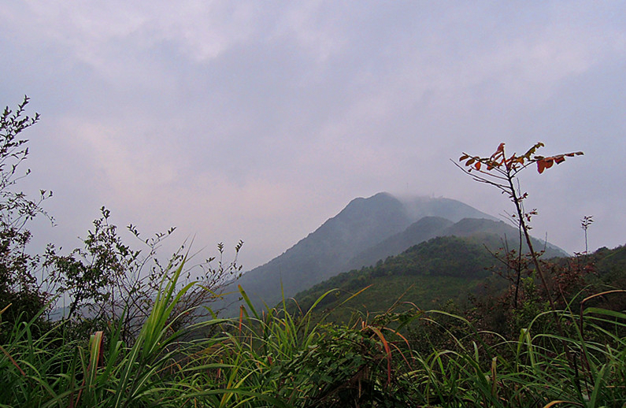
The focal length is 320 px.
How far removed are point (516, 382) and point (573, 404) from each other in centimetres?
18

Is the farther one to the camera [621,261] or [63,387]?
[621,261]

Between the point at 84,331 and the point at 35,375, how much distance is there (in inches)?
96.8

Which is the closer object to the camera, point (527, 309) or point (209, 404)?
point (209, 404)

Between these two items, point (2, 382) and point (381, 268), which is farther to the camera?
point (381, 268)

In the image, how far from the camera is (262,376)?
1402 mm

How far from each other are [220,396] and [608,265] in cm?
1562

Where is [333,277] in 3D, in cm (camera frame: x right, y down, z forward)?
(318, 1145, 4984)

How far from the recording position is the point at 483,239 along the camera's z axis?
181 feet

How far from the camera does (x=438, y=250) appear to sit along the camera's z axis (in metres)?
47.6

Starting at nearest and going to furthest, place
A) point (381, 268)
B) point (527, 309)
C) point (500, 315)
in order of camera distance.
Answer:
point (527, 309), point (500, 315), point (381, 268)

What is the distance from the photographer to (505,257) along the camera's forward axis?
3945 millimetres

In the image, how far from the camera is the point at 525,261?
3613mm

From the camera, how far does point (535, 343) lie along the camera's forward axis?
10.3 ft

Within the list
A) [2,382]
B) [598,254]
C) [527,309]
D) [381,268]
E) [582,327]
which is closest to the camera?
[582,327]

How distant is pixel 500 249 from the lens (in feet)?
12.2

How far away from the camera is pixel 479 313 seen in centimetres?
482

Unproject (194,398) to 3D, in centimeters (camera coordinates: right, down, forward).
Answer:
(-48, 78, 129)

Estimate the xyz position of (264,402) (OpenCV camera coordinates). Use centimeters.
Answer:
(-19, 77, 125)

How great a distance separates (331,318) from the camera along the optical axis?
61.5 ft

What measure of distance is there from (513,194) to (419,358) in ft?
3.04

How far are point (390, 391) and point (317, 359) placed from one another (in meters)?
0.29

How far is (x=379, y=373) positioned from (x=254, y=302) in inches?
69.5
